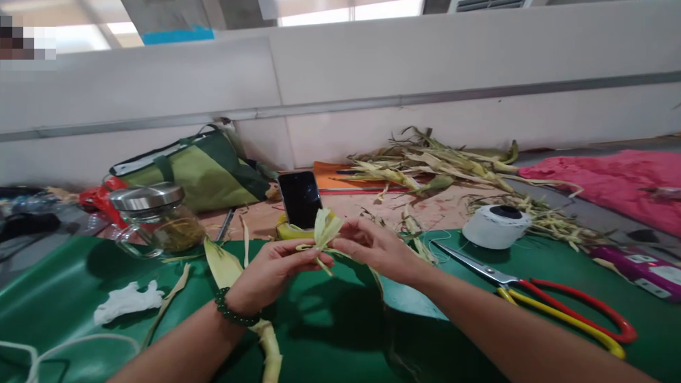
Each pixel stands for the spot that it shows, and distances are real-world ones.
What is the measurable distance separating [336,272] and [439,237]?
0.737 ft

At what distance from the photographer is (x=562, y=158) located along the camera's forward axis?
650mm

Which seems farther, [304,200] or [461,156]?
[461,156]

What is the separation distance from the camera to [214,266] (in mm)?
339

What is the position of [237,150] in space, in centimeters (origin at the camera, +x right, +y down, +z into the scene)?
(-32.5, -17.0, 62.8)

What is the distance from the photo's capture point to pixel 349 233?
12.05 inches

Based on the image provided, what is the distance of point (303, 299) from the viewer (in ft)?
1.046

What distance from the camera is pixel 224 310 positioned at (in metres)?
0.206

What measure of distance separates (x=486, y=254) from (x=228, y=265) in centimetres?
44.9

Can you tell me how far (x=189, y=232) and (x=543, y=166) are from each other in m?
0.917

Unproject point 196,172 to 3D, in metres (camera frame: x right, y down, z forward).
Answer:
(-0.315, -0.055, 0.423)

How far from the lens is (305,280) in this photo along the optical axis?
0.351 meters

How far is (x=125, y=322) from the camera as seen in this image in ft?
0.901

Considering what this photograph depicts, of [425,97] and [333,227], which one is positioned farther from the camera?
[425,97]

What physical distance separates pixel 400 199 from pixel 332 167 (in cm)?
27.9

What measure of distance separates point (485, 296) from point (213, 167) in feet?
1.697

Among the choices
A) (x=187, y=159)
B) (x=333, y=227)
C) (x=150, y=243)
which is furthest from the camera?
(x=187, y=159)

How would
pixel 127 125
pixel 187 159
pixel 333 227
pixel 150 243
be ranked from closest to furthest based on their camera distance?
pixel 333 227, pixel 150 243, pixel 187 159, pixel 127 125

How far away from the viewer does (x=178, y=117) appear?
524mm

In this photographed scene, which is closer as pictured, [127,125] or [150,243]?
[150,243]

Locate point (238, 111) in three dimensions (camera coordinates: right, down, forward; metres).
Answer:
(-0.276, -0.288, 0.537)

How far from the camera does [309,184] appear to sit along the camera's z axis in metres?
0.419

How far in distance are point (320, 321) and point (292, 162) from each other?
585 mm
